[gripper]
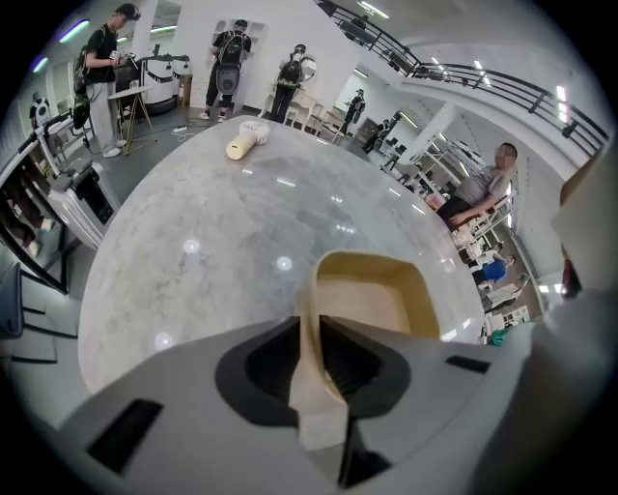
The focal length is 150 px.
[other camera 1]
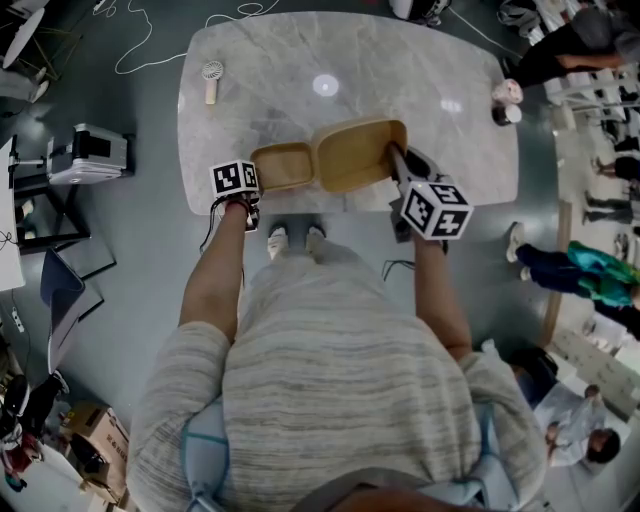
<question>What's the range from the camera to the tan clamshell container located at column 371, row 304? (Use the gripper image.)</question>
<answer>About 6.1 inches</answer>
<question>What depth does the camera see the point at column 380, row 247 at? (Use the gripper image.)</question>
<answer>About 9.4 inches</answer>
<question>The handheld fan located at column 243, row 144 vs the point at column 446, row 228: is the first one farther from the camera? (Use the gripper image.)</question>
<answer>No</answer>
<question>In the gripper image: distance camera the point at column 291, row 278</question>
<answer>About 5.6 inches</answer>
